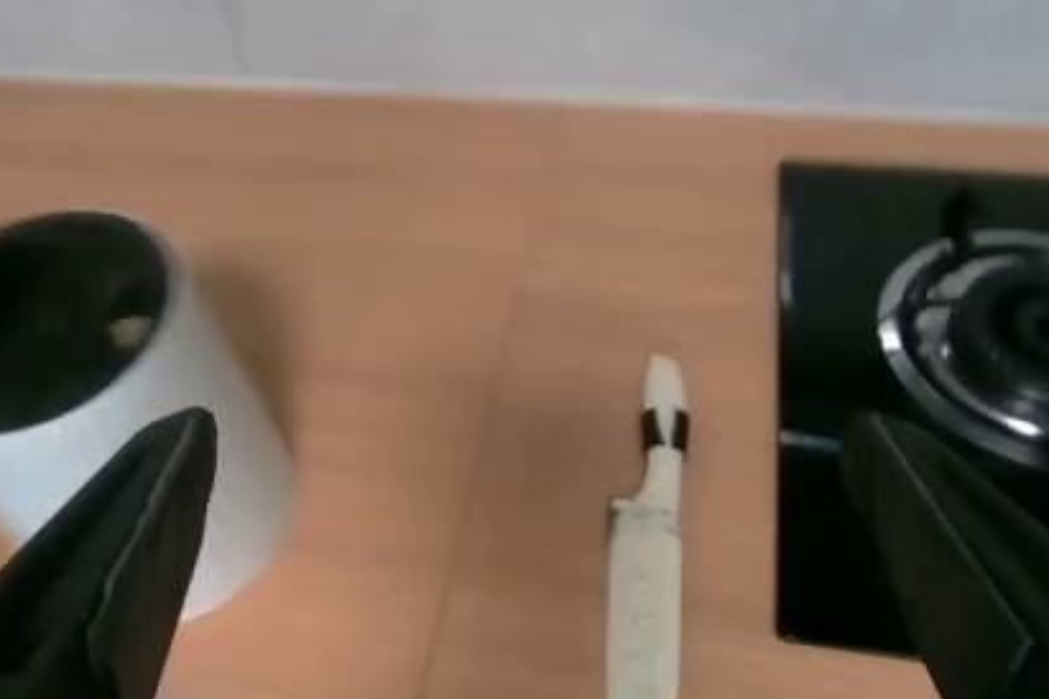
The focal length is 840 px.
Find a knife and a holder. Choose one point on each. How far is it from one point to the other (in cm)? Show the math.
Knife: at (644, 580), depth ≈ 48.7 cm
Holder: at (80, 399), depth ≈ 37.2 cm
Offset across the image ≈ 29.3 cm
Depth offset = 48.7 - 37.2 = 11.5 cm
Total distance = √(offset across the image² + depth offset²) = √(29.3² + 11.5²) = 31.5 cm
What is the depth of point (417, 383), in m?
0.605
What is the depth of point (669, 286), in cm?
63.8
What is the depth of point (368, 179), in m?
0.746
